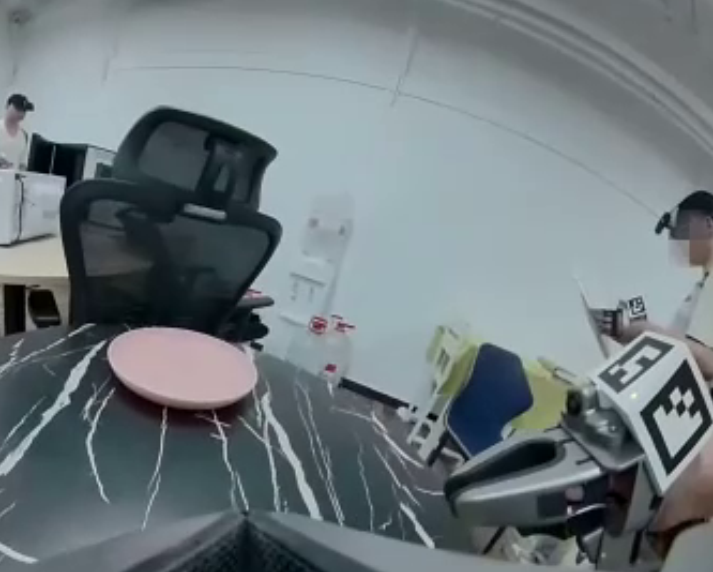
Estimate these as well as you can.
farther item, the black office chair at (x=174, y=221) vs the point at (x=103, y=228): black office chair at (x=174, y=221)
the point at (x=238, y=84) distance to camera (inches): 90
